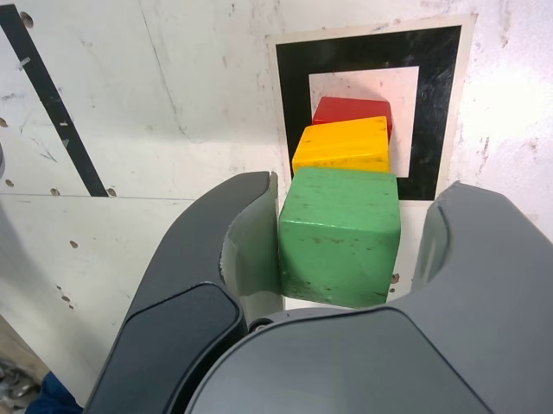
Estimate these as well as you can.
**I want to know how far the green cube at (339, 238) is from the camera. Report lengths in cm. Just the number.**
10.4

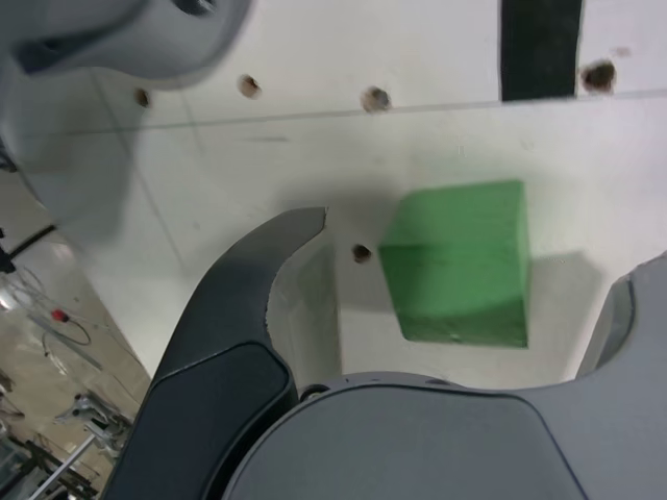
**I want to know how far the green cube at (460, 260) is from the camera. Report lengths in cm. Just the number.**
11.7

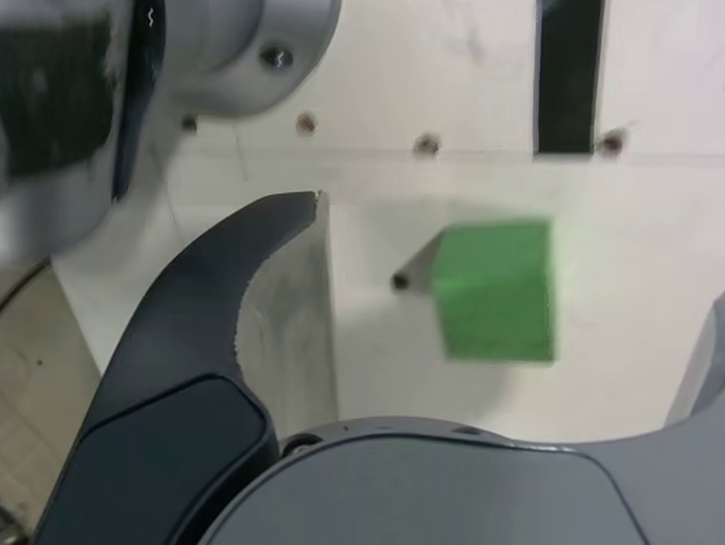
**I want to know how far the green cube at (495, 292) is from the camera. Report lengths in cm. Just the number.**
19.9

